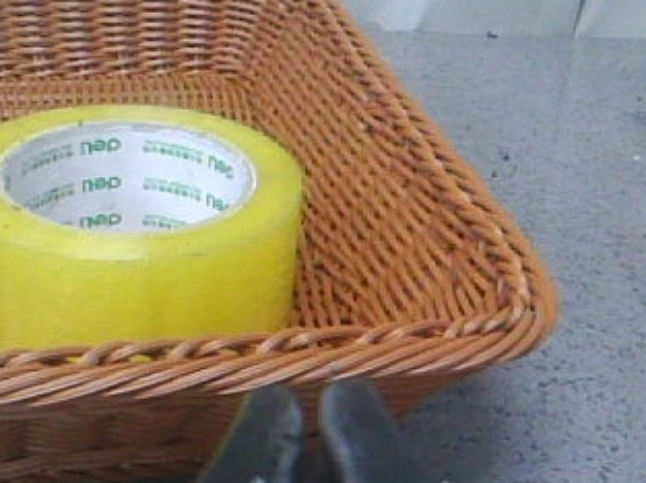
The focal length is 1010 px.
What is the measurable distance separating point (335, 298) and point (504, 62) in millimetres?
314

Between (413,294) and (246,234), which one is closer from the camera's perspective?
(246,234)

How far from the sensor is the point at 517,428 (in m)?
0.330

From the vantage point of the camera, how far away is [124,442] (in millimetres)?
268

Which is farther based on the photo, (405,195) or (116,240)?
(405,195)

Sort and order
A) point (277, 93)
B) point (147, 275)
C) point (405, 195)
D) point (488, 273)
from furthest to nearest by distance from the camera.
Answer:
point (277, 93) > point (405, 195) > point (488, 273) > point (147, 275)

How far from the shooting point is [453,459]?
1.031 ft

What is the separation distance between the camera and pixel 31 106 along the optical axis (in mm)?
468

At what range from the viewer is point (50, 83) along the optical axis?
1.612ft

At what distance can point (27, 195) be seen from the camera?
33.0 centimetres

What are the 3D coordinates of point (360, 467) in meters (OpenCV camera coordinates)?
(0.003, 0.020, 0.091)

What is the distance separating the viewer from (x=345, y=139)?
397mm

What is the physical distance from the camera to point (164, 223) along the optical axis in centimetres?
36.4

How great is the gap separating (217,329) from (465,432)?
0.297 ft

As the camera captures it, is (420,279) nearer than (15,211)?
No

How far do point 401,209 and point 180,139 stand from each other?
0.261 ft

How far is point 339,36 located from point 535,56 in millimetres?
242

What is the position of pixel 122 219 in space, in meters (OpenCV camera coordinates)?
(-0.072, -0.008, 0.362)

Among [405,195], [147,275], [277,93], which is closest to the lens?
[147,275]

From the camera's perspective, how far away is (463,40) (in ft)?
2.140

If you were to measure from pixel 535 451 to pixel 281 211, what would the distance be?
0.361 feet

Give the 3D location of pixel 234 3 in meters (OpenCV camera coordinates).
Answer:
(-0.045, -0.122, 0.517)
